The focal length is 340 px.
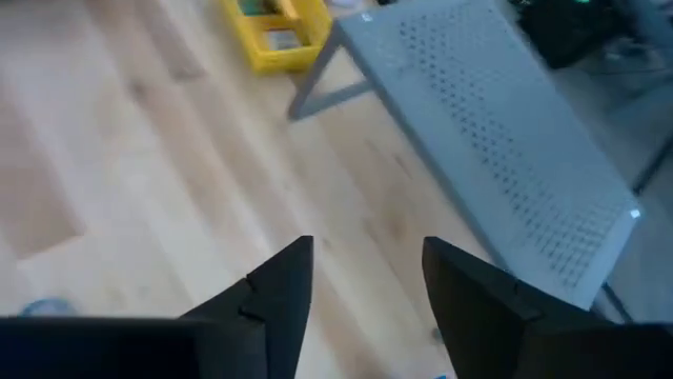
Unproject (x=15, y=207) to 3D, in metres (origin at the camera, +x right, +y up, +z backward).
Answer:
(-0.264, -0.014, -0.277)

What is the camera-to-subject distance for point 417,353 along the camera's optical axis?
37.4 cm

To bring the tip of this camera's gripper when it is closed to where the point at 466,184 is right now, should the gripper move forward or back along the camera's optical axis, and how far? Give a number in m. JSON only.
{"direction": "forward", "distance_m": 0.167}

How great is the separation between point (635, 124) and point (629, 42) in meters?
0.627

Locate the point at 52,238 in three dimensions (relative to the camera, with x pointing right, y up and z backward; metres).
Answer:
(-0.237, -0.039, -0.280)

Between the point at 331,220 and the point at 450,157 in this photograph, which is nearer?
the point at 450,157

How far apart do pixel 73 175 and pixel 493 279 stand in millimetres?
355

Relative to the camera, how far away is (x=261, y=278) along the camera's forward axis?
7.3cm

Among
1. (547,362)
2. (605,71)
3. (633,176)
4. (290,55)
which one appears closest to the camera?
(547,362)

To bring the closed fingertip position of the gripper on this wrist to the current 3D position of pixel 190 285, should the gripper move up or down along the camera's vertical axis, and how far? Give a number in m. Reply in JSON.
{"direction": "down", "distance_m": 0.068}

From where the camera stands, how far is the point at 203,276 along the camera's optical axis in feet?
1.037

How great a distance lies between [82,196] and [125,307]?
10.6cm

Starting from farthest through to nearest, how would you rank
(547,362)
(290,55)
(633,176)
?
(633,176) > (290,55) > (547,362)

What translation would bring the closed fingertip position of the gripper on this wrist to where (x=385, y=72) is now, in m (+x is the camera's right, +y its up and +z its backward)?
(0.030, 0.118, -0.175)

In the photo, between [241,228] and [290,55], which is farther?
[290,55]

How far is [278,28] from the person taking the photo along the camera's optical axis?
1.390 feet

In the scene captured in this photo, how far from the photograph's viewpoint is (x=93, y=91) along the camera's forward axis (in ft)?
1.094

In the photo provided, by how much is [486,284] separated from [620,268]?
2.499 metres

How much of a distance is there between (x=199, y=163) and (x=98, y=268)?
0.423 feet

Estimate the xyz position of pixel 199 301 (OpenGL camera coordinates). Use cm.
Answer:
(-12.5, -10.0, -30.7)

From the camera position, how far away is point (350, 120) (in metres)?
0.451

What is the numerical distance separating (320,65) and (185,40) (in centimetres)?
18.5

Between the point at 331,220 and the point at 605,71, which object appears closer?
the point at 331,220

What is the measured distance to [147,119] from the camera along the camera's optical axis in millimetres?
345

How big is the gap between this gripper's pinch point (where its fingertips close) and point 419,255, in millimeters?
329

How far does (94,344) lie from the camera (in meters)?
0.035

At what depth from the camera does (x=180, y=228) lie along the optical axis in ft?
1.055
